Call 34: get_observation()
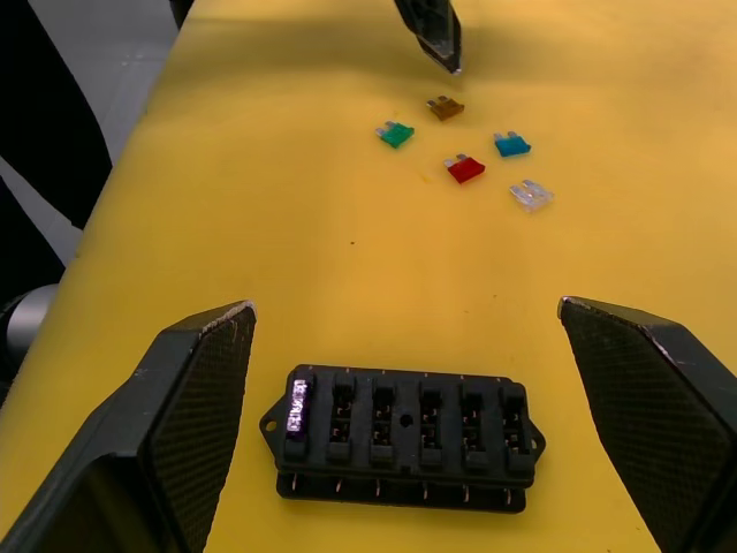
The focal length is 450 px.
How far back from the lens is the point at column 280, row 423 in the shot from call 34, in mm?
177 millimetres.

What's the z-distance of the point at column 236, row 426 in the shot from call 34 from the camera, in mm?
90 millimetres.

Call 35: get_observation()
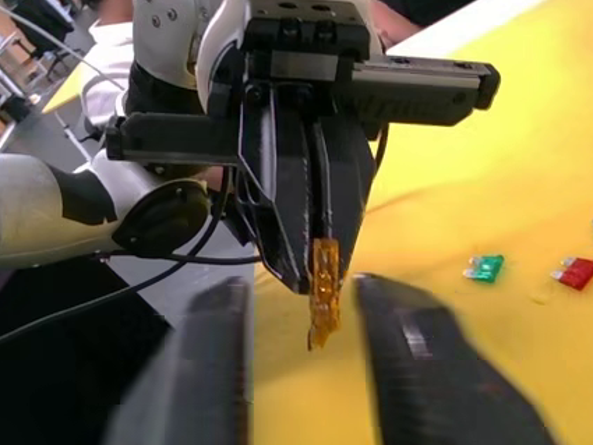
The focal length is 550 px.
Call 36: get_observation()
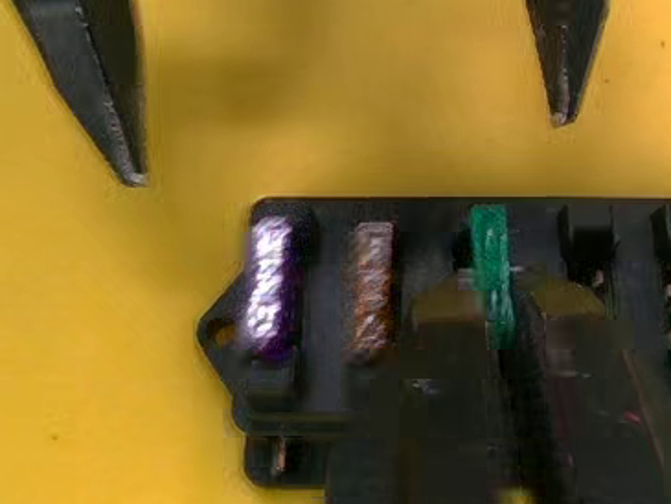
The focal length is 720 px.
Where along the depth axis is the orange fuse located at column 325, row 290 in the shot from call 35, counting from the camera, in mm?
113 millimetres.

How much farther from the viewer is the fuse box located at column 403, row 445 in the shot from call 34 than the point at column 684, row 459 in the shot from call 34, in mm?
89 millimetres.

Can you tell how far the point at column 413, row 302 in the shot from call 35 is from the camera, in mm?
83 millimetres.

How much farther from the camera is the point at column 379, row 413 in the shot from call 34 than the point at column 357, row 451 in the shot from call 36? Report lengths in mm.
100 millimetres.

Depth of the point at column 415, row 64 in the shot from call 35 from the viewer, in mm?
177 millimetres.

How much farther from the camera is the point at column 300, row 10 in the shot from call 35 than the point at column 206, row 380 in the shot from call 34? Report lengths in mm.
93 millimetres.

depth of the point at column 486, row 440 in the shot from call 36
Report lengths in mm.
61 millimetres.

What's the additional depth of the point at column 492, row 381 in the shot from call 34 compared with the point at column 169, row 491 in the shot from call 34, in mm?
108 millimetres.

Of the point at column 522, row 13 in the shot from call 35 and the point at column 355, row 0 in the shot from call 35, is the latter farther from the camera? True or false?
False.

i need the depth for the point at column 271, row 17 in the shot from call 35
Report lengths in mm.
158 millimetres.

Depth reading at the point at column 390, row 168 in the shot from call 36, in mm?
148 millimetres.

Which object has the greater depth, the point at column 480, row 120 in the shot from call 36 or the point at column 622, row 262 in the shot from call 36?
The point at column 480, row 120 in the shot from call 36.

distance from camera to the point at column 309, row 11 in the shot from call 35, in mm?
165 millimetres.

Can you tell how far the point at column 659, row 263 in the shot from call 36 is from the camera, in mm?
112 millimetres.

